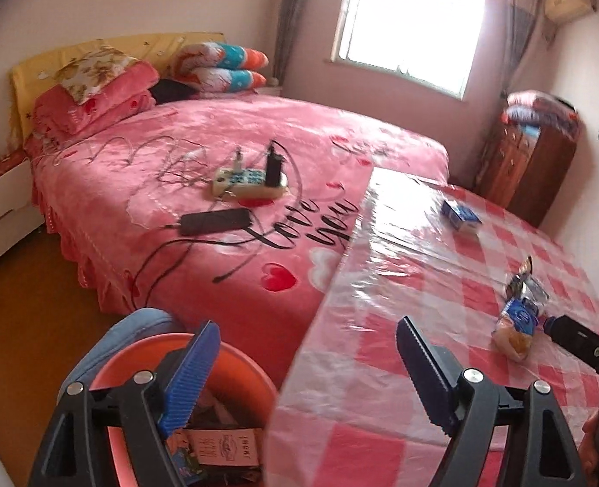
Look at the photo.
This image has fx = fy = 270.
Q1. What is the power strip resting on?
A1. The power strip is resting on the bed.

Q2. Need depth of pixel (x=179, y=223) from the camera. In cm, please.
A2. roughly 46.9cm

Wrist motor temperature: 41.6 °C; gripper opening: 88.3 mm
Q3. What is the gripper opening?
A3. The gripper opening is 88.3 mm.

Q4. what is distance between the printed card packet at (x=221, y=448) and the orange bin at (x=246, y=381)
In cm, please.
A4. roughly 11.9cm

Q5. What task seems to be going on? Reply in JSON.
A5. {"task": "clearing small items or litter off the table, probably into the bin"}

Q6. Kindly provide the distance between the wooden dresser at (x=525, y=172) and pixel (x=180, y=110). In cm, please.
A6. roughly 209.5cm

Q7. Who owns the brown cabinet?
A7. I can't tell from the photo who owns the brown cabinet.

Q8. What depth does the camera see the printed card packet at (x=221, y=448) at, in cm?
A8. roughly 26.0cm

